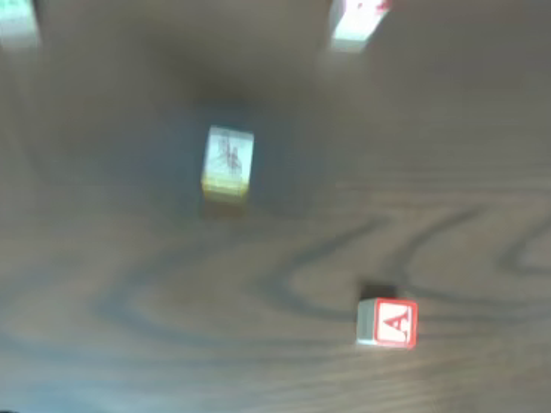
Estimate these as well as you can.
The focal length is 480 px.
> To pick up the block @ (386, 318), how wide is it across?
approx. 3.9 cm
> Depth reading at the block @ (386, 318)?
approx. 31.8 cm
